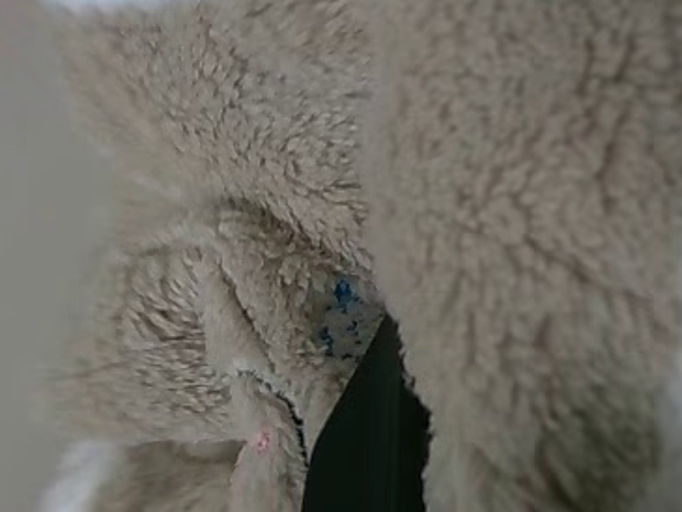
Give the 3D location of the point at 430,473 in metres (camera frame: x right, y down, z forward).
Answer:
(0.007, 0.018, 0.062)

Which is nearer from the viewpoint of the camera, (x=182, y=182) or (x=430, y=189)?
(x=430, y=189)

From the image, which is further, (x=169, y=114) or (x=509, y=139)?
(x=169, y=114)

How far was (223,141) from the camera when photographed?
3.84 inches

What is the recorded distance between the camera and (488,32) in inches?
2.33

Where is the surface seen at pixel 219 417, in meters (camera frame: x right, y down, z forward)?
(-0.017, 0.023, 0.108)

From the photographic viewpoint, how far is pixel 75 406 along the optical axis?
114mm

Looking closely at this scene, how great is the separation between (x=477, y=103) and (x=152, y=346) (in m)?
0.068

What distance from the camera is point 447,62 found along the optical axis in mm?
60

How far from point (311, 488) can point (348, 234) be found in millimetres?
36

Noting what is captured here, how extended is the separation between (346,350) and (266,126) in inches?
1.17

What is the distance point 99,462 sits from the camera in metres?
0.117

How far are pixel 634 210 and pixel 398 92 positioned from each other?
0.022 metres

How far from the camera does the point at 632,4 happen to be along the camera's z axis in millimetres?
60

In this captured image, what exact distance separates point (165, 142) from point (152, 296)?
0.022 m

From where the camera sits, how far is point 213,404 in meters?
0.108

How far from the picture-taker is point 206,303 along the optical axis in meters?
0.103

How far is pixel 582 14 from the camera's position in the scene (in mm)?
59

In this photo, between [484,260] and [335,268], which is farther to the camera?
[335,268]

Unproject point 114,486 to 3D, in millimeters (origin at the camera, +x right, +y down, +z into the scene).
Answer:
(-34, 34, 116)
